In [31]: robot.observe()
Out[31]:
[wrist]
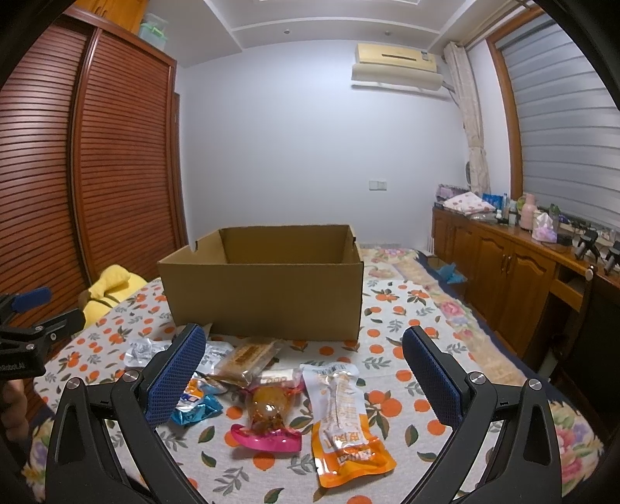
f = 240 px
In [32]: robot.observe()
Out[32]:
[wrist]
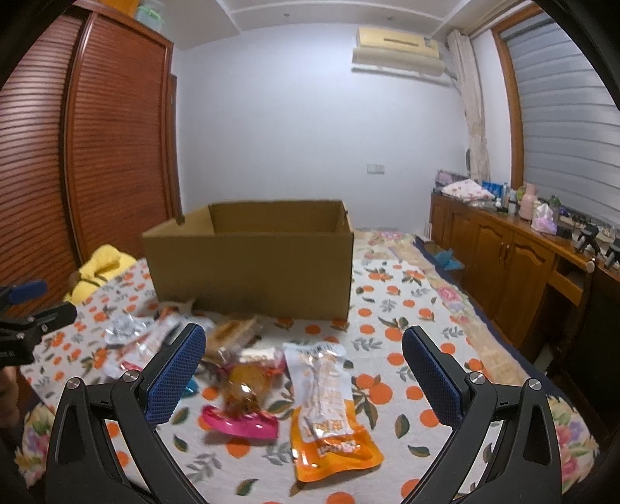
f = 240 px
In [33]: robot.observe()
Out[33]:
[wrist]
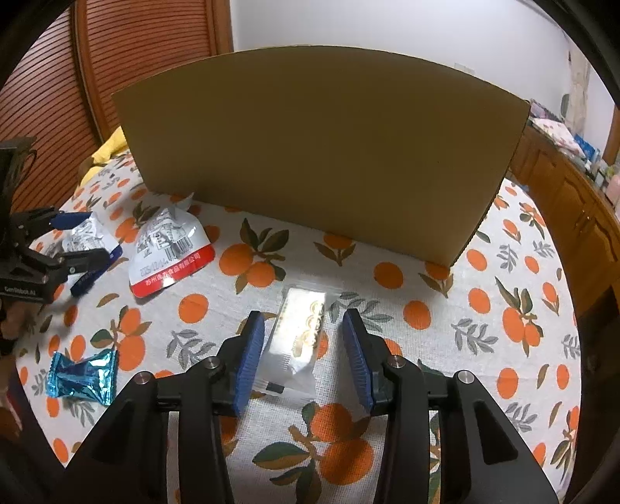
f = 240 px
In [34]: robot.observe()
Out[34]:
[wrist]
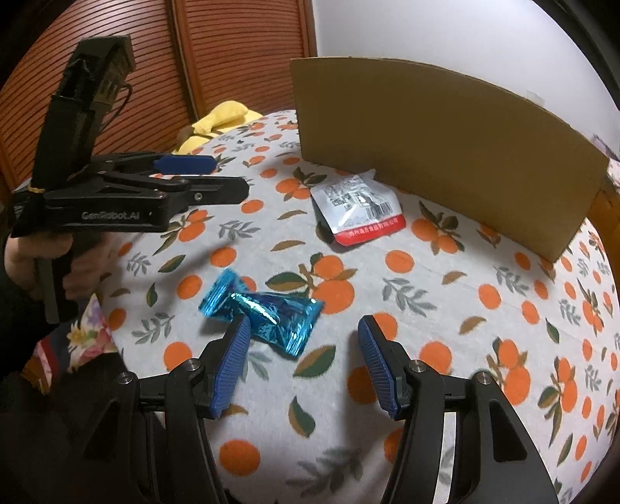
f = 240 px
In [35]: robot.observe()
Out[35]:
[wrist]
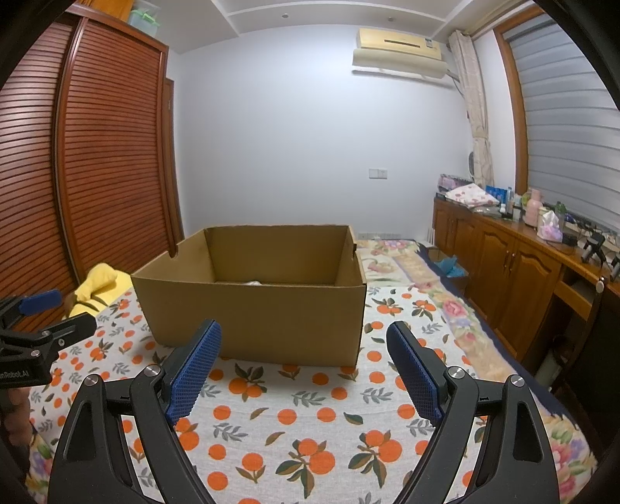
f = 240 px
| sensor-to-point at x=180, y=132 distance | 75.1 inches |
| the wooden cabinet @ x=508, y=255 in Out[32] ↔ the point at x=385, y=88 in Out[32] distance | 68.5 inches |
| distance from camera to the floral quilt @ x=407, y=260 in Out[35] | 48.3 inches |
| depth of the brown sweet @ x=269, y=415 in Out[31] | 7.1 inches |
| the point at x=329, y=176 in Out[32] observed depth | 81.6 inches |
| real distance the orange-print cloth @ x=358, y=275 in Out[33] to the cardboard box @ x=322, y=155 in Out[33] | 2.9 inches |
